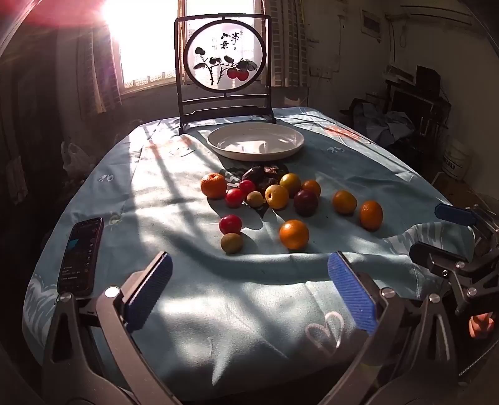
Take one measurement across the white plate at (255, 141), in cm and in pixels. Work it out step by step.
Real size ≈ 25.4 cm
Opposite edges: (207, 141), (304, 141)
Size in the image = 304 - 207 = 97 px
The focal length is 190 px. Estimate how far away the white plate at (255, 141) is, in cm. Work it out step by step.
Distance from the camera = focal length × real size / size in the image = 190 × 25.4 / 97 = 49.8 cm
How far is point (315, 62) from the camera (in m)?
1.128
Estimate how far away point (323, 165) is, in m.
0.416
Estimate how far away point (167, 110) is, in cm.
113.6
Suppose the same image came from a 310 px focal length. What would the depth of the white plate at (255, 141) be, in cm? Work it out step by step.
Distance from the camera = focal length × real size / size in the image = 310 × 25.4 / 97 = 81.2 cm
